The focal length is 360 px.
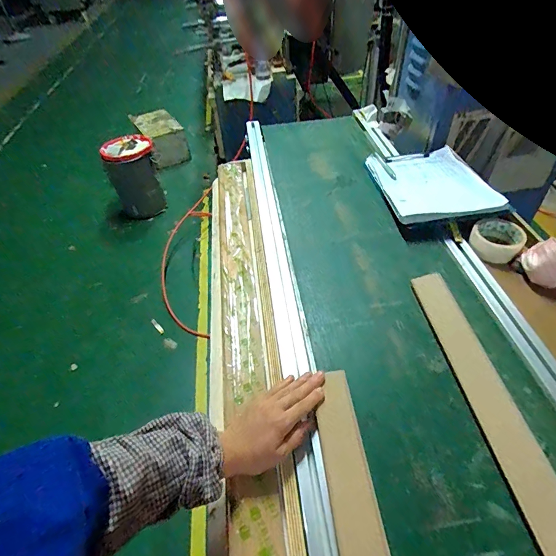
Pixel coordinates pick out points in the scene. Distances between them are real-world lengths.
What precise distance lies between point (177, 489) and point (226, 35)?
2634 millimetres

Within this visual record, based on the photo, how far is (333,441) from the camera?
1.488ft

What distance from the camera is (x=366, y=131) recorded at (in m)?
1.065

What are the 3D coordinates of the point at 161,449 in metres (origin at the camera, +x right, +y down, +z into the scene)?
(-0.122, 0.180, 0.374)

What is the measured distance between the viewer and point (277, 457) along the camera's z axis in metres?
0.433

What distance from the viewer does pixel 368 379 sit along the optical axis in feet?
1.722

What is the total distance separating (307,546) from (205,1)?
236.3 centimetres

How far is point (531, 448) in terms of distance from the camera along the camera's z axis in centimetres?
42.2

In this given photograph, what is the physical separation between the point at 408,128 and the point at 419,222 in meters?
0.466

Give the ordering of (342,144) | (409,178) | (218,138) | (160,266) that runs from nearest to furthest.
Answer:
(409,178) < (342,144) < (160,266) < (218,138)

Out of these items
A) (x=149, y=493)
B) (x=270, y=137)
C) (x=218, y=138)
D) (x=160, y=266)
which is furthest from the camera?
(x=218, y=138)

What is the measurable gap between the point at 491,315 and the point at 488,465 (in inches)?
9.78

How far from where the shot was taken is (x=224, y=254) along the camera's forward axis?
0.760 m

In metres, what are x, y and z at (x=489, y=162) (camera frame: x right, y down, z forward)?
(0.687, -0.377, 1.158)

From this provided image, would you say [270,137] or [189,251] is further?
[189,251]

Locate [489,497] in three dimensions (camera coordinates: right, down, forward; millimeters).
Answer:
(242, 251, 407)

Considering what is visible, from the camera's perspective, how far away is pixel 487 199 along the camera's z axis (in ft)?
2.503

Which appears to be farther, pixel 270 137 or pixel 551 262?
pixel 270 137

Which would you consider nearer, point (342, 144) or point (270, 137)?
point (342, 144)

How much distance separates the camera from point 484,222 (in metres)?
0.734

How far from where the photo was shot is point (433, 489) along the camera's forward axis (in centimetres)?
42.2

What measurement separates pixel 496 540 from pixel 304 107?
2624 mm

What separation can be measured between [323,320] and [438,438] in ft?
0.773
